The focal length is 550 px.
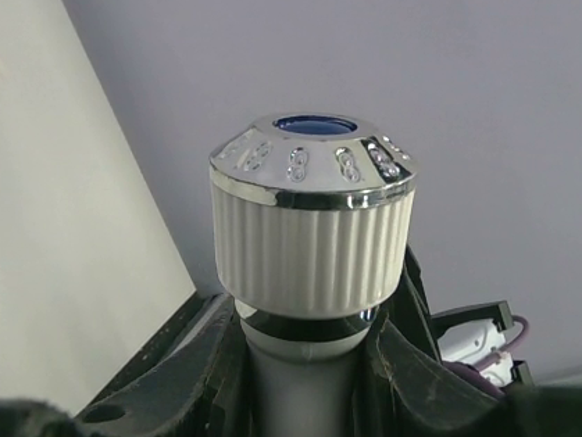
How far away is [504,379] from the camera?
1.594 feet

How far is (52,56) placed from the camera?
2.245 ft

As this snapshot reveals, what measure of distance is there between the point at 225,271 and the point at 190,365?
0.019 m

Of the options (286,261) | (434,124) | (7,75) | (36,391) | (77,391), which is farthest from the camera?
(434,124)

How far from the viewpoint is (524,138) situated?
721mm

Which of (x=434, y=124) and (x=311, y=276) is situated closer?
(x=311, y=276)

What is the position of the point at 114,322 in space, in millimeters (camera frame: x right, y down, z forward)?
(-204, 121, 633)

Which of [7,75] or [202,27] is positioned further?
[202,27]

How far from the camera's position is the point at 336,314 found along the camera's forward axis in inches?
3.90

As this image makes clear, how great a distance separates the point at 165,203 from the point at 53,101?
24.7 cm

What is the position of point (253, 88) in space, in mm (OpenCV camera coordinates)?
(-53, -185, 784)

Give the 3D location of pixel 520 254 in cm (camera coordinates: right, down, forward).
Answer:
(32.8, 5.2, 76.4)

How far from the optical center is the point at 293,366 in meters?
0.105

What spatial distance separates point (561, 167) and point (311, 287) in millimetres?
726

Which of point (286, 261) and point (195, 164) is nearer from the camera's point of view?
point (286, 261)

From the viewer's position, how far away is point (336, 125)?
0.352ft

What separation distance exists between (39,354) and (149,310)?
0.627ft

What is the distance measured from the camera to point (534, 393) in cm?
3.5

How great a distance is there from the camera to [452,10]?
2.292 feet

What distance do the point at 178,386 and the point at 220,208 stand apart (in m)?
0.032

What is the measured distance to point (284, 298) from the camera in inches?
3.84

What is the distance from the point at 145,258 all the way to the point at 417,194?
0.386 meters

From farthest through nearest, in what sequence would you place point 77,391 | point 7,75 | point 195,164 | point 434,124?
point 195,164
point 434,124
point 7,75
point 77,391
